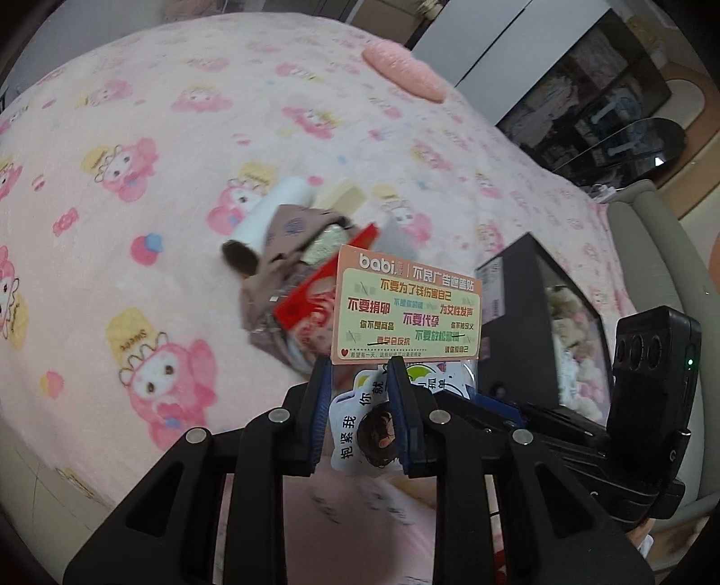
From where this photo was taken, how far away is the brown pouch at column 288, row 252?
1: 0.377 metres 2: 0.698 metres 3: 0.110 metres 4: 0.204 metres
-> 4: 0.204 metres
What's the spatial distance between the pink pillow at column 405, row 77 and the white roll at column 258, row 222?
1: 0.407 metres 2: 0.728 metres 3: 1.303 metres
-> 2: 0.728 metres
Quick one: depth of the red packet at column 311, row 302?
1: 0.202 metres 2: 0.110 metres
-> 1: 0.202 metres
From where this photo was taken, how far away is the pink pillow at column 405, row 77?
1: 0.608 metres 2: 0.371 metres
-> 1: 0.608 metres
